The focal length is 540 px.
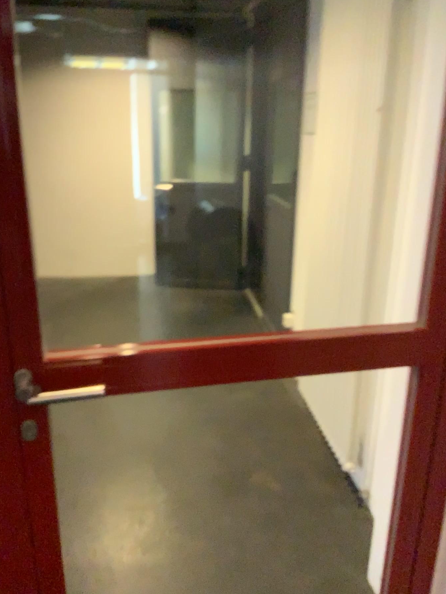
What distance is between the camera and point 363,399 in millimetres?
2256

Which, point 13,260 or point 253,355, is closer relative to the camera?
point 13,260

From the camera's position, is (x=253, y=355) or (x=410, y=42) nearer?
(x=253, y=355)

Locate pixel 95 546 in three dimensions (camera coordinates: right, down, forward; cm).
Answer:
(-49, 96, 205)

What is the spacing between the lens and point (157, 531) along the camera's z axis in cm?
214

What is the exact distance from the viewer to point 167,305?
192 inches

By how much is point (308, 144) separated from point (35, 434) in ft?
5.86

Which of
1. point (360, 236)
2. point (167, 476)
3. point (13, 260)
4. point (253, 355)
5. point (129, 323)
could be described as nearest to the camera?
point (13, 260)

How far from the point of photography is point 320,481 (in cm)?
246

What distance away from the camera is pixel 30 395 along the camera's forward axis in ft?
3.50

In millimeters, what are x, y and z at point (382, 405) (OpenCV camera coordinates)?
(606, 409, 2031)

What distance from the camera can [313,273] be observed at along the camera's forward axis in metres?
2.44

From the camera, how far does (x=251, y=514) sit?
2247 millimetres

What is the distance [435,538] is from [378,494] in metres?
0.52

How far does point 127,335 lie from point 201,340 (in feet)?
9.81

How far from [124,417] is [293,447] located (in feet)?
3.11

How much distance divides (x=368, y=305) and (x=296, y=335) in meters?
1.07

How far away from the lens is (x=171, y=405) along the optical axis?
10.4ft

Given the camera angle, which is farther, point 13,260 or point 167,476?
point 167,476

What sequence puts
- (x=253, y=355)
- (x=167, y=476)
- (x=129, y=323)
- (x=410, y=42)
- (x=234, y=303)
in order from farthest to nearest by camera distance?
(x=234, y=303)
(x=129, y=323)
(x=167, y=476)
(x=410, y=42)
(x=253, y=355)

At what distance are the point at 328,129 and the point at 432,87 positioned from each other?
694mm

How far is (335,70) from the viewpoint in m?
2.16

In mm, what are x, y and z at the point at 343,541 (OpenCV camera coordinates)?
(473, 961, 2108)
